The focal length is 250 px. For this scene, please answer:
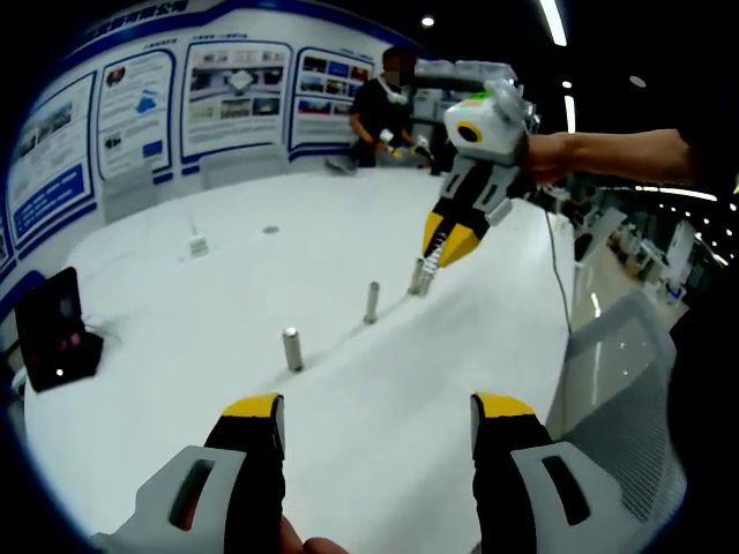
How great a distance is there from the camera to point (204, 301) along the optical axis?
0.975 feet

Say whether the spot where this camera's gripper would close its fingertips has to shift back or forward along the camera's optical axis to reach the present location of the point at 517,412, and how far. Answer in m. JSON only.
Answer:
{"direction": "back", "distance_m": 0.039}

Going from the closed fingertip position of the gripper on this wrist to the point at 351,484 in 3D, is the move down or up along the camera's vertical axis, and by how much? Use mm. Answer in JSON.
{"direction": "down", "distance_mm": 107}

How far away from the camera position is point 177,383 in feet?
0.614

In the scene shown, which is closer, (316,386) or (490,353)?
(316,386)

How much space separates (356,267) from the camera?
41.9cm

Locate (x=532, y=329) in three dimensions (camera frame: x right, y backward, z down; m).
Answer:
(0.258, -0.332, 0.076)

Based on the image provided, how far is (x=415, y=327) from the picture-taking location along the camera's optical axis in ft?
1.034

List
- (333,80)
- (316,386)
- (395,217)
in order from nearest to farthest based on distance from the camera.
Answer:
1. (316,386)
2. (395,217)
3. (333,80)

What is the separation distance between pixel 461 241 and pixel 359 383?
17.4 cm

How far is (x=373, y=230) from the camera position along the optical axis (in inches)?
22.04

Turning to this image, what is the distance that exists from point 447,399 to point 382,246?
338mm

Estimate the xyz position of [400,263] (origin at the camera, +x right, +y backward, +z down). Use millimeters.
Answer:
(49, -446, -35)

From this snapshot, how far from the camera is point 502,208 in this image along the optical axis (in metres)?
0.202

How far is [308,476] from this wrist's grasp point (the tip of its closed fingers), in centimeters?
12.2

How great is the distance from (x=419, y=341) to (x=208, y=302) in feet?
0.981

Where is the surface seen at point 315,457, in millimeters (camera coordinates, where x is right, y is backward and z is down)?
(-49, -167, 149)

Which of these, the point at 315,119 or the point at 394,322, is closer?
the point at 394,322

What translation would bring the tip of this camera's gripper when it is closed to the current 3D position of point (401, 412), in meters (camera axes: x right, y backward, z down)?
(0.024, -0.099, 0.068)

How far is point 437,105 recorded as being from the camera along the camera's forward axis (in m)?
2.148

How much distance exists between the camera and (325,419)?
199 mm

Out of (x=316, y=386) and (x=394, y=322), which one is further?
(x=394, y=322)

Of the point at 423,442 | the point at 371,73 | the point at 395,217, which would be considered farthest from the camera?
the point at 371,73

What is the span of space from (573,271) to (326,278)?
0.700 metres

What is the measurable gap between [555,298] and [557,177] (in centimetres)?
31.0

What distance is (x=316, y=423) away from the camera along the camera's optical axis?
0.639ft

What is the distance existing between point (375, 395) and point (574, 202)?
20.339 ft
